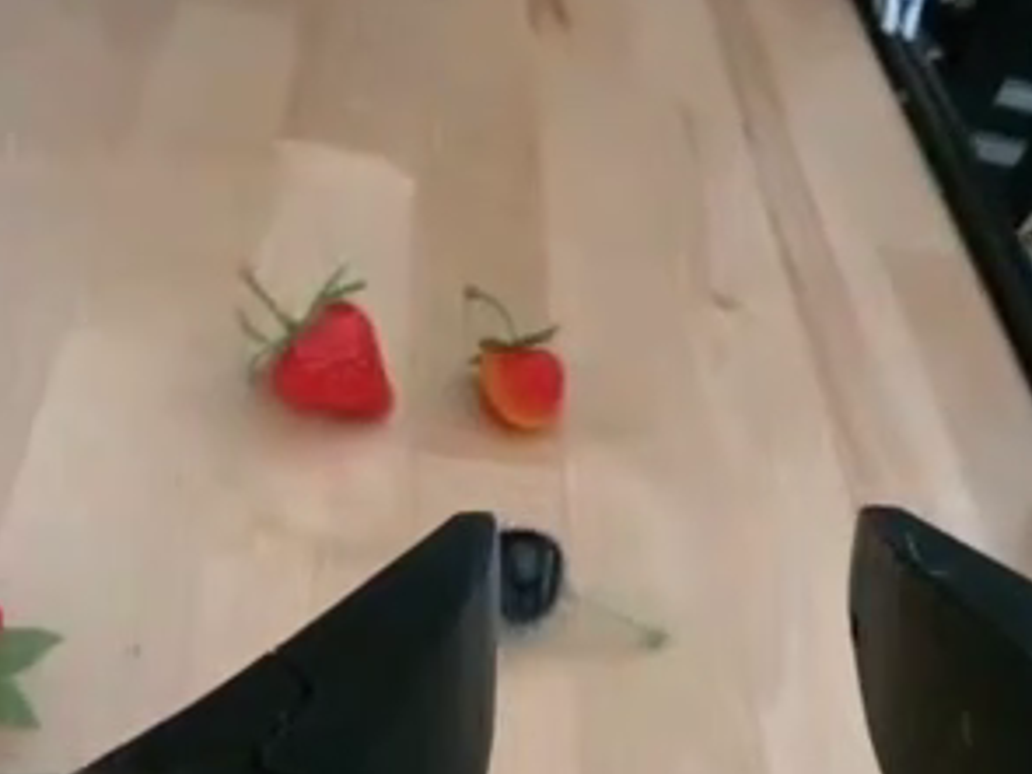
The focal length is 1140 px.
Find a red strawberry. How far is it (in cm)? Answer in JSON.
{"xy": [320, 362], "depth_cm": 30.0}
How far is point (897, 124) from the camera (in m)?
0.543
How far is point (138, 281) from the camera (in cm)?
33.3
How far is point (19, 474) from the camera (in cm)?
27.9
